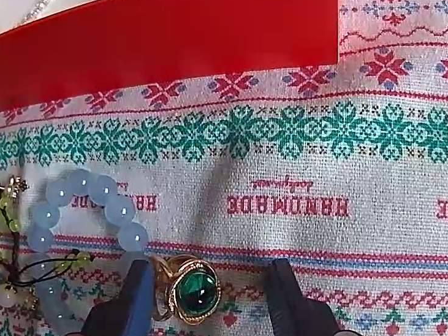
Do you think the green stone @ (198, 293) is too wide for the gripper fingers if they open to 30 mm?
no
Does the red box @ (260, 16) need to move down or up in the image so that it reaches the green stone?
down
